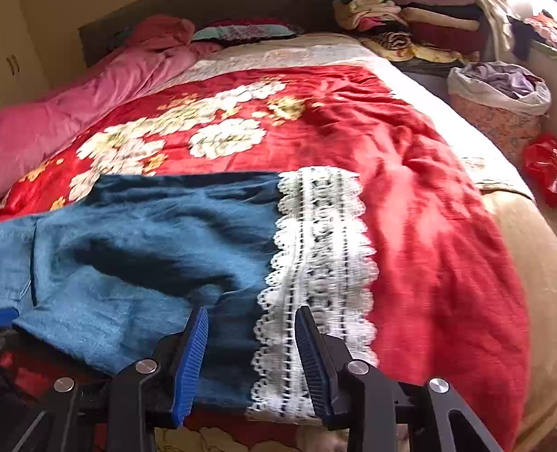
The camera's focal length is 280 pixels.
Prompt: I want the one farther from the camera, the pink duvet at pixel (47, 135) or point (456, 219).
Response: the pink duvet at pixel (47, 135)

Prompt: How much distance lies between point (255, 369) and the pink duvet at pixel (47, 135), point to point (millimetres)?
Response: 757 mm

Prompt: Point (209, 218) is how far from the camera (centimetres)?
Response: 23.1 cm

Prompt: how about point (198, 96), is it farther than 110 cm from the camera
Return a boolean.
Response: false

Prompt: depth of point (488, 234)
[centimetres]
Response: 19.9 cm

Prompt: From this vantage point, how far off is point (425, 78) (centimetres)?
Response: 124.8 cm

